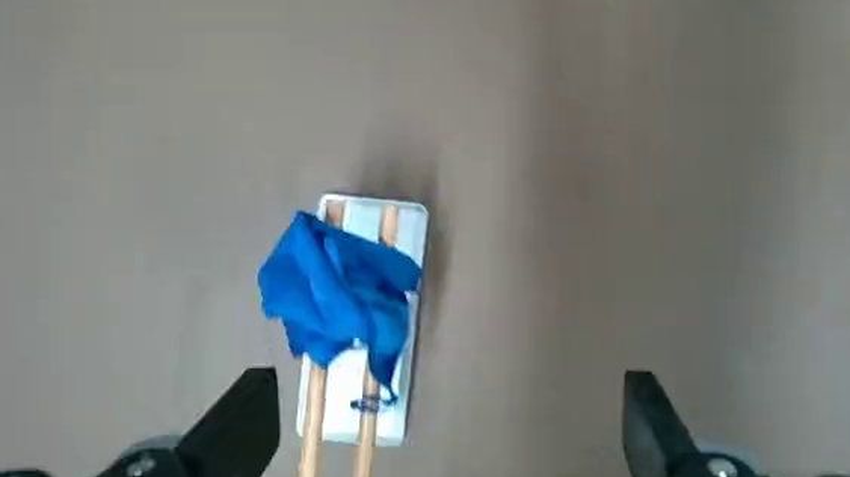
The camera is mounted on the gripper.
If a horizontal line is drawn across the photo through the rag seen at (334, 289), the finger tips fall below it.
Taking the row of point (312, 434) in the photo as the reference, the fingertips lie above it.
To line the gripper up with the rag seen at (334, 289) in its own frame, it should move 10 centimetres left and 5 centimetres down.
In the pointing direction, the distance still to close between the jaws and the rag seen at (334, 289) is 24 centimetres.
